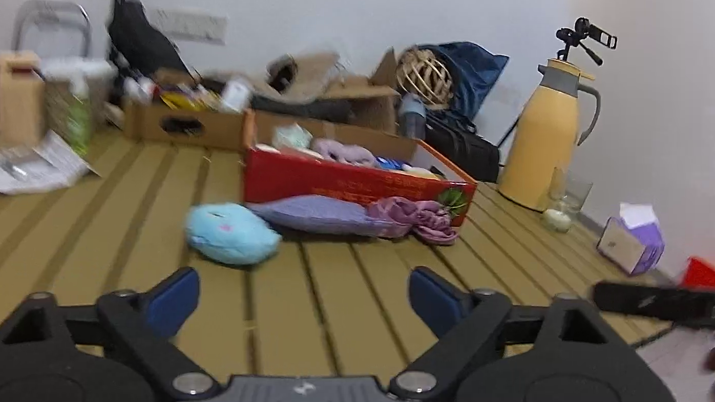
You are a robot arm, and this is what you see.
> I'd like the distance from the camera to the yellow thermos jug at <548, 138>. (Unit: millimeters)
650 millimeters
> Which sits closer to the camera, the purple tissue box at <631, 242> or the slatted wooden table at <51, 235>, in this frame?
The slatted wooden table
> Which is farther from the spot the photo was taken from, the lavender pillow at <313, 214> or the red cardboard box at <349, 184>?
The red cardboard box
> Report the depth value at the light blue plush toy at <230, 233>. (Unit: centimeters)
35 centimeters
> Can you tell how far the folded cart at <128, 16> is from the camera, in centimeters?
87 centimeters
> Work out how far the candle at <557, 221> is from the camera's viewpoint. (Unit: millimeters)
605 millimeters
